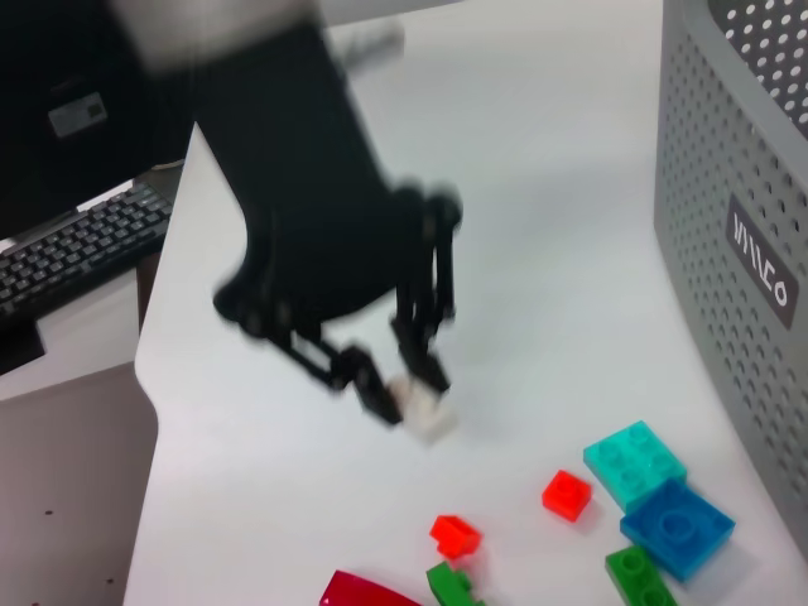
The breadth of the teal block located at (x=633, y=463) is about 3.2 cm.
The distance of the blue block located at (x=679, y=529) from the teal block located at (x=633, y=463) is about 3.3 cm.
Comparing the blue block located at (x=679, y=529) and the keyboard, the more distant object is the keyboard.
